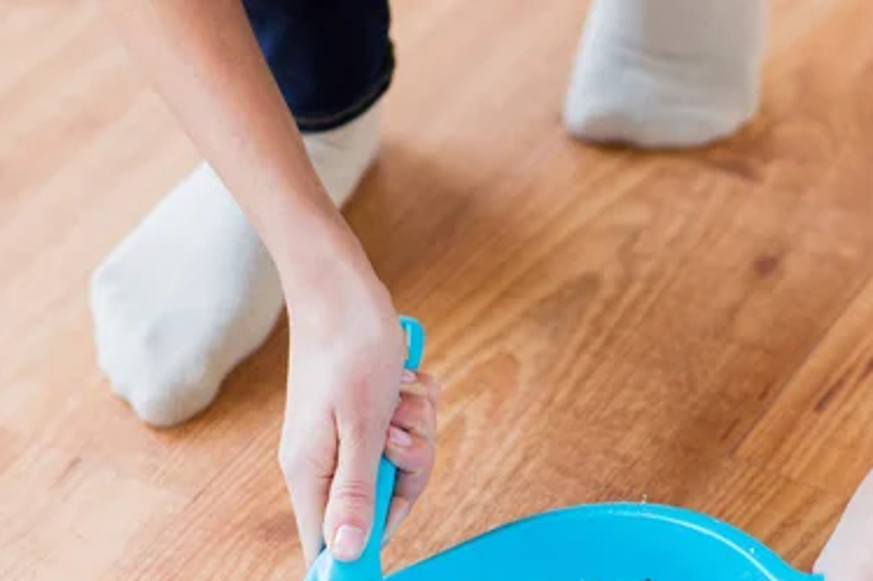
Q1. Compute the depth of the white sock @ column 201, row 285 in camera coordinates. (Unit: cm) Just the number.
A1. 123.8

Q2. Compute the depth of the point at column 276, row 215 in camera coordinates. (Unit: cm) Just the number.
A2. 107.3

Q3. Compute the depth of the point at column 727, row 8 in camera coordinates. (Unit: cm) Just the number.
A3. 133.9

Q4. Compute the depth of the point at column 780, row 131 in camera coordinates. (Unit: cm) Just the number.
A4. 137.4

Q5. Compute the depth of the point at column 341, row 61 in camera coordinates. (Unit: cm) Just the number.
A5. 127.5

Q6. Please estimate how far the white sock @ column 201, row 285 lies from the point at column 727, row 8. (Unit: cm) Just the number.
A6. 30.2

